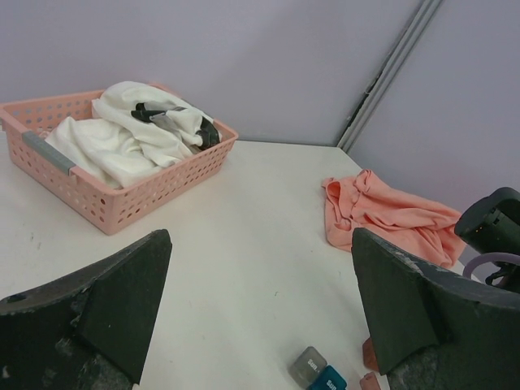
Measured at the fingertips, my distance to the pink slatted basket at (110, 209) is 11 in.
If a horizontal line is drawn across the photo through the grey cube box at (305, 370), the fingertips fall above it.
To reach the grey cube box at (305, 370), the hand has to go right.
